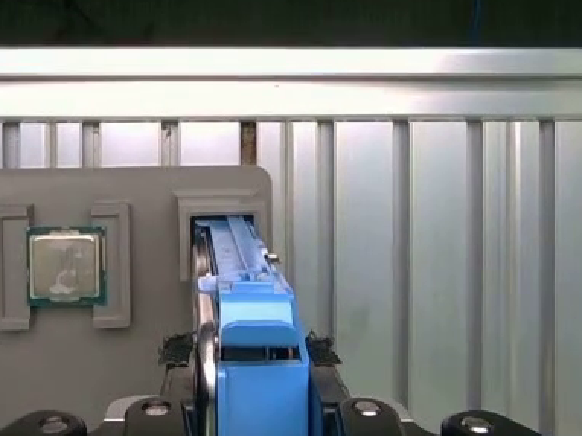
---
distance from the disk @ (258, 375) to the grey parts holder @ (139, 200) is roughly seventeen centimetres
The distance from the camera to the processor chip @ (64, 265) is twenty-eight centimetres.
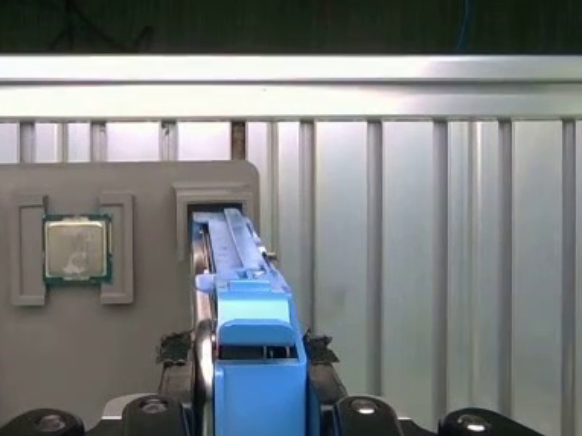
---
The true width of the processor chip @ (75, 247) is four centimetres.
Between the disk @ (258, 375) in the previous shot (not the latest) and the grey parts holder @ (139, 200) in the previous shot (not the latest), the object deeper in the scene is the grey parts holder.
